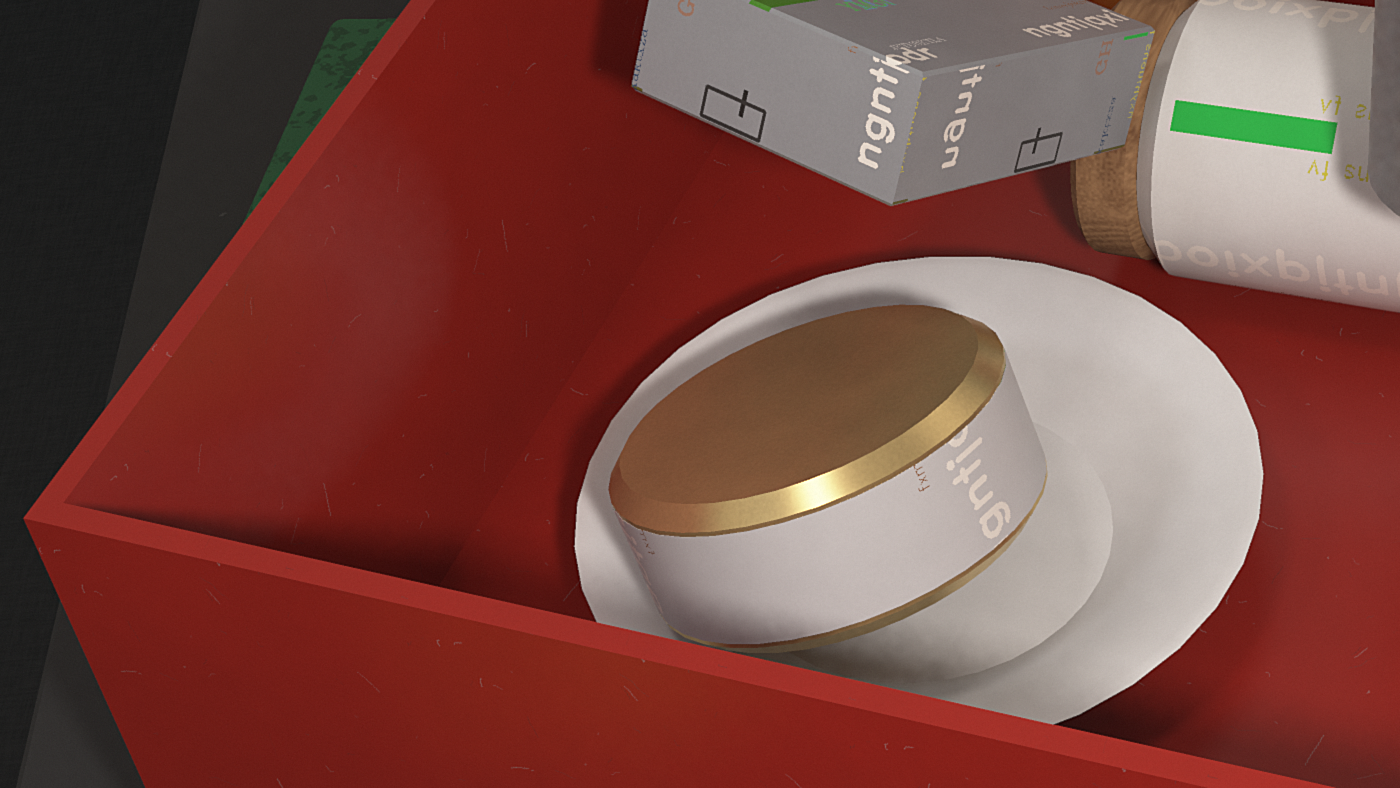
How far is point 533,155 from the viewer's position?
72.5 cm

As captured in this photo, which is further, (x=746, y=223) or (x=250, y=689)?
(x=746, y=223)

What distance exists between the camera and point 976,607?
68.2cm

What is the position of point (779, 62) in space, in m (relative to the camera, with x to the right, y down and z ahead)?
(0.016, -0.065, 0.653)

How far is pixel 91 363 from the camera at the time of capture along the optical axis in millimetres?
1912

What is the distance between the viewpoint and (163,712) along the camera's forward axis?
61.2 cm

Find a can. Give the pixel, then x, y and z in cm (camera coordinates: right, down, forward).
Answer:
[829,479], at (2.5, 1.6, 63.0)

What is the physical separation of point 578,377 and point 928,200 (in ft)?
0.311

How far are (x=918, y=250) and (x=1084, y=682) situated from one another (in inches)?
6.09

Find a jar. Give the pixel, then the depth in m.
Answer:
(1249, 153), 0.697 m

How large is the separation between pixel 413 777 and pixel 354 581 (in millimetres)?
50

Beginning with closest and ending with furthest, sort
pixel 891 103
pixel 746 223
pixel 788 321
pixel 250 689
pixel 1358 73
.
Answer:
1. pixel 250 689
2. pixel 891 103
3. pixel 1358 73
4. pixel 788 321
5. pixel 746 223

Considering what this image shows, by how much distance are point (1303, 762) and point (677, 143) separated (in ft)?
0.761

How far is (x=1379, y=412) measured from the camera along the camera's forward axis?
2.322ft

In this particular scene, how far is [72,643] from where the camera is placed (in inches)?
28.75

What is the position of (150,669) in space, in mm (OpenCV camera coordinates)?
(-100, 50, 603)

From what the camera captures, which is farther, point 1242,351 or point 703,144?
point 703,144

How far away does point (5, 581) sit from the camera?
179.4 centimetres

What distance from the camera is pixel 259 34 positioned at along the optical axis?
882mm
